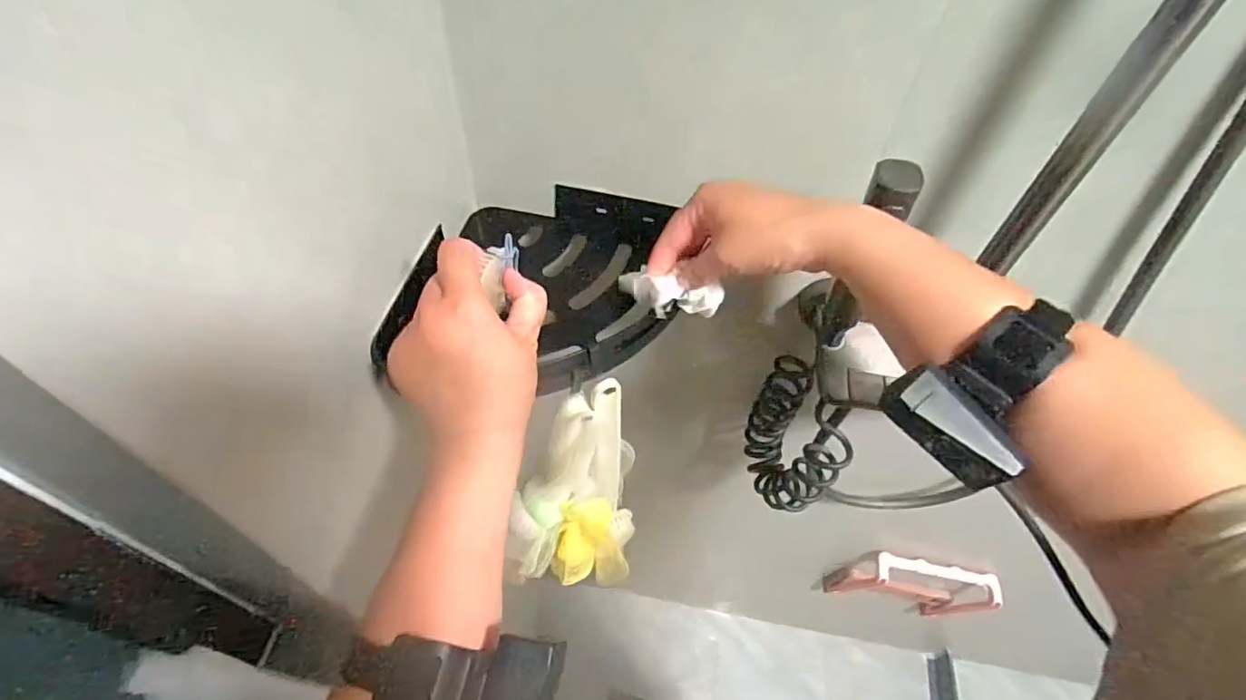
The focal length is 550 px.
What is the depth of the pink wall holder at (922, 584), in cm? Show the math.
Endpoints: (830, 572), (1001, 607)
Actual size ≈ 33.4 cm
Size in pixels = sqrt((1001 - 830)^2 + (607 - 572)^2) = 175 px
Distance from the camera = focal length * actual size / size in pixels = 550 * 33.4 / 175 = 105.0 cm
